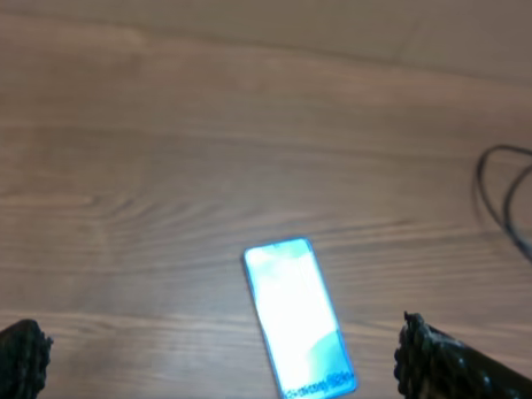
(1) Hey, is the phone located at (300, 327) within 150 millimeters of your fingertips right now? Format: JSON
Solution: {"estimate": false}
